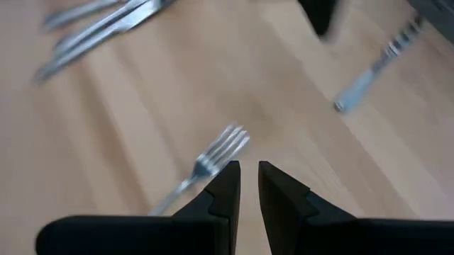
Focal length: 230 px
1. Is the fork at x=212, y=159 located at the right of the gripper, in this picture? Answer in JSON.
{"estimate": false}
